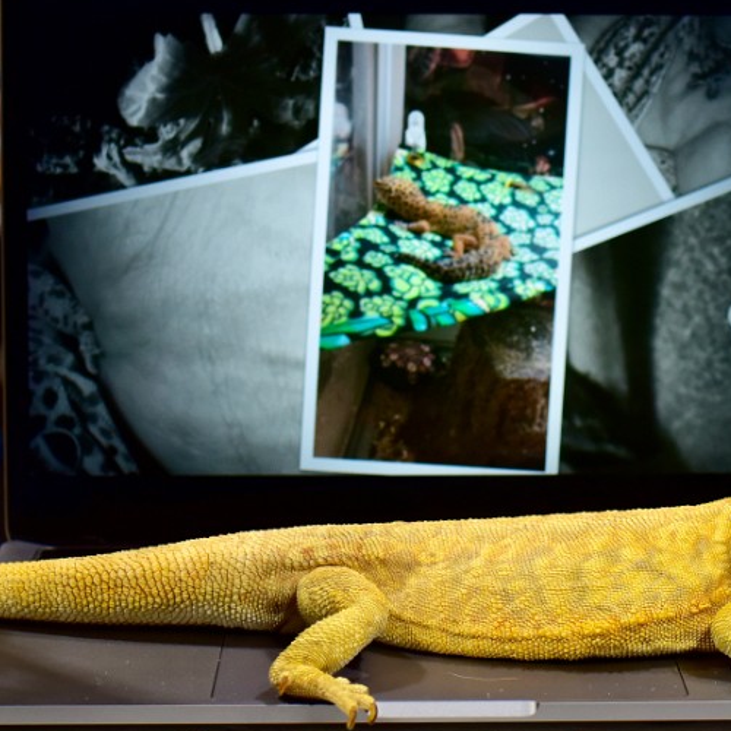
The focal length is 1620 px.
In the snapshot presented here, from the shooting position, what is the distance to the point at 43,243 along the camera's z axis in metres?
1.03

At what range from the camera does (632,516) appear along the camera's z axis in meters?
0.91

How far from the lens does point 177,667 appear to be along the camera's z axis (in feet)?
2.81

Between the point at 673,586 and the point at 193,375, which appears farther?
the point at 193,375

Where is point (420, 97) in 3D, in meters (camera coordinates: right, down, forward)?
(0.03, -0.17, 1.03)

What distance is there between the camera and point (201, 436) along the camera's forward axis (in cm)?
104

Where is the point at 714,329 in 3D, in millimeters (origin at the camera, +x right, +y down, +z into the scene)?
(226, -23, 1045)

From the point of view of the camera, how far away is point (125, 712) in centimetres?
81

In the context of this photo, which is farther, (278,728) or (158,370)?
(158,370)

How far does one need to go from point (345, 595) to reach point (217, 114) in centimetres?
33

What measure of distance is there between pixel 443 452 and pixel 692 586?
23cm

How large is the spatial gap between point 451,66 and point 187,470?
0.31 metres

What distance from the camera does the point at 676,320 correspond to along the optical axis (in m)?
1.04

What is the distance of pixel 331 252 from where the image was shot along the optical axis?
1.03m

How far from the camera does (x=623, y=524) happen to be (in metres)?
0.90

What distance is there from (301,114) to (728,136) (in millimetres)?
274

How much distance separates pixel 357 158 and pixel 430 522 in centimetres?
25

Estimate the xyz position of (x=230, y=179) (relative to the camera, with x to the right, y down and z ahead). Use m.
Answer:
(-0.09, -0.12, 1.03)

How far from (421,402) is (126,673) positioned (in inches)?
11.4

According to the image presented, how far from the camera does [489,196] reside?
1.04 meters
